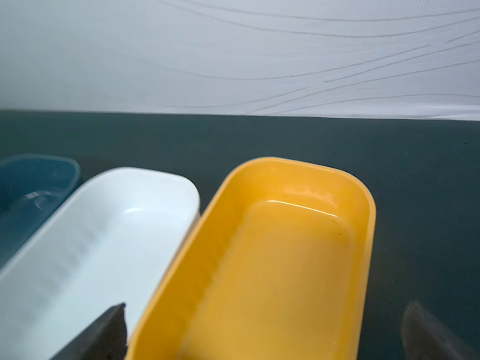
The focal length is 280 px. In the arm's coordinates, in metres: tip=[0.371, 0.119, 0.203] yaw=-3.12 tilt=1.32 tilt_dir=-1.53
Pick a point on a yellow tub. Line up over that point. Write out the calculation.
Yellow tub: pixel (248, 331)
Where the gripper would land: below the image
Gap right in the image: about -0.034 m
Gap up in the image: about 0.063 m
Image right, in the arm's axes = (cos(yaw), sin(yaw)) = (cos(-3.12), sin(-3.12)) = (-1.000, -0.022)
Image up, in the arm's axes = (-sin(yaw), cos(yaw)) = (0.022, -1.000)
Move = gap right * image right + gap up * image up = -0.034 * (-1.000, -0.022) + 0.063 * (0.022, -1.000) = (0.035, -0.062) m
Target = tip + move = (0.371, 0.119) + (0.035, -0.062) = (0.406, 0.057) m
Length of the move = sqrt(0.035^2 + (-0.062)^2) = 0.071 m
Lined up before the move (within 0.02 m)? 0.071 >= 0.02, so no
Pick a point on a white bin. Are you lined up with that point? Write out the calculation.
White bin: pixel (93, 261)
Where the gripper would land: below the image
Gap right in the image: about -0.228 m
Gap up in the image: about 0.146 m
Image right, in the arm's axes = (cos(yaw), sin(yaw)) = (cos(-3.12), sin(-3.12)) = (-1.000, -0.022)
Image up, in the arm's axes = (-sin(yaw), cos(yaw)) = (0.022, -1.000)
Move = gap right * image right + gap up * image up = -0.228 * (-1.000, -0.022) + 0.146 * (0.022, -1.000) = (0.231, -0.141) m
Target = tip + move = (0.371, 0.119) + (0.231, -0.141) = (0.602, -0.022) m
Length of the move = sqrt(0.231^2 + (-0.141)^2) = 0.271 m
Lined up (within 0.02 m)? 0.271 >= 0.02, so no
